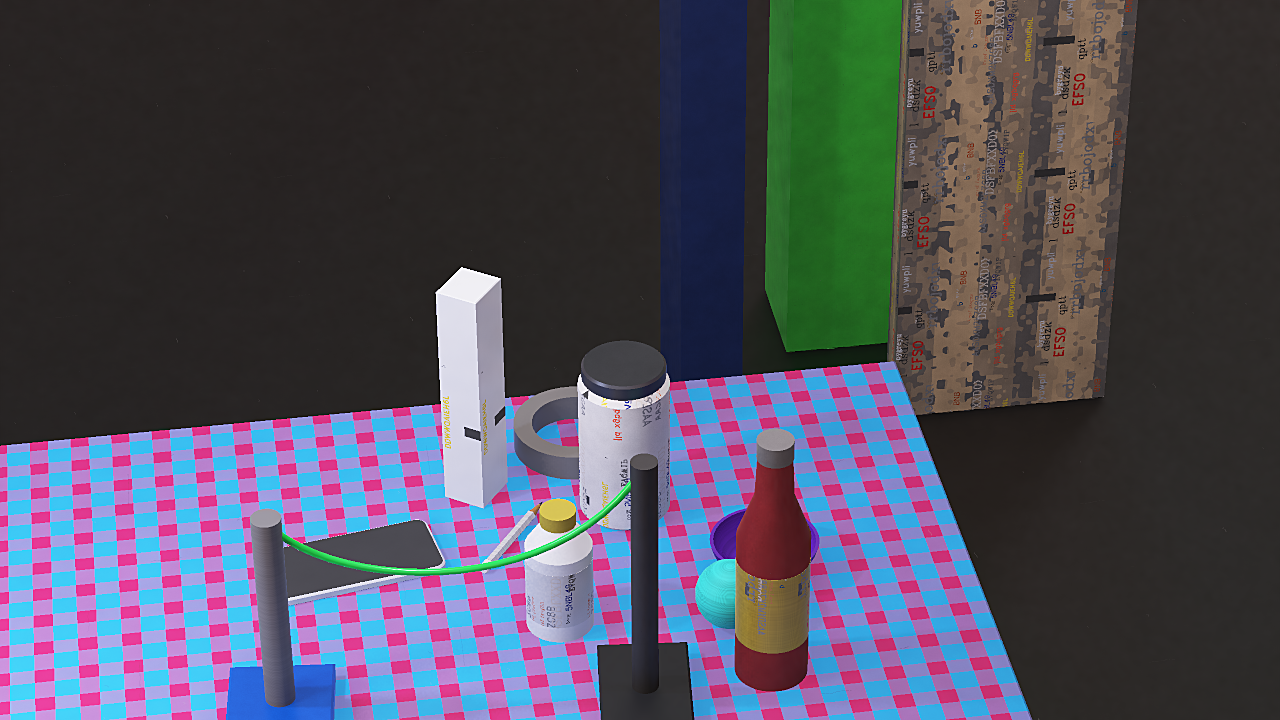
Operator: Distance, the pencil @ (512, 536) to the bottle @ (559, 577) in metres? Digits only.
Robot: 0.15
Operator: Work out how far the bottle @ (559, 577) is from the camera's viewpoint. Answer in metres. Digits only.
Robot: 2.85
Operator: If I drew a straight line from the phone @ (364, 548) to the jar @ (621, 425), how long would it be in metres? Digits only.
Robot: 0.25
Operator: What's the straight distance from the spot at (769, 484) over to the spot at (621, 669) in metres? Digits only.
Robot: 0.22
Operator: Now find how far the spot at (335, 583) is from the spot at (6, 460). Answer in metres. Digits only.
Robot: 0.36
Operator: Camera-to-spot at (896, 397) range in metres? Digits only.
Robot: 3.17
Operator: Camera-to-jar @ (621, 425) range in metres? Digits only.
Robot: 2.94
